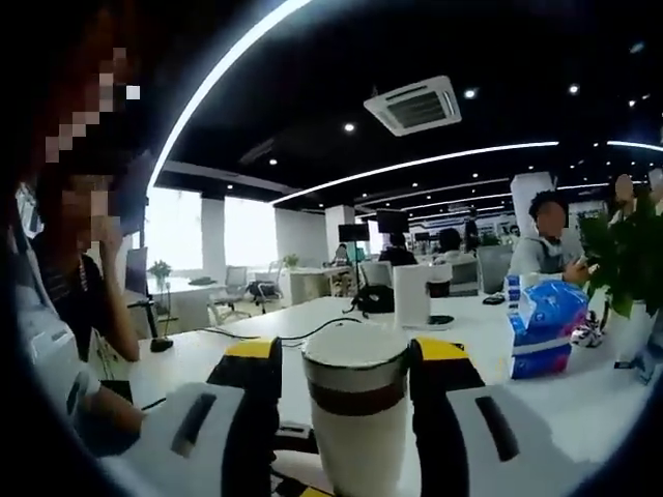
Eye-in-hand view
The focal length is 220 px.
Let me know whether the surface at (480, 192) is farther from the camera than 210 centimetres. yes
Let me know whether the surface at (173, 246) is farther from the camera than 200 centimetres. yes
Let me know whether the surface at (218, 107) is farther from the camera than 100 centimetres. yes
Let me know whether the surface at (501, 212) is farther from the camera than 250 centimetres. yes
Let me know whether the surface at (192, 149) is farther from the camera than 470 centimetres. no
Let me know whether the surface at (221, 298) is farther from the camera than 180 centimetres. yes
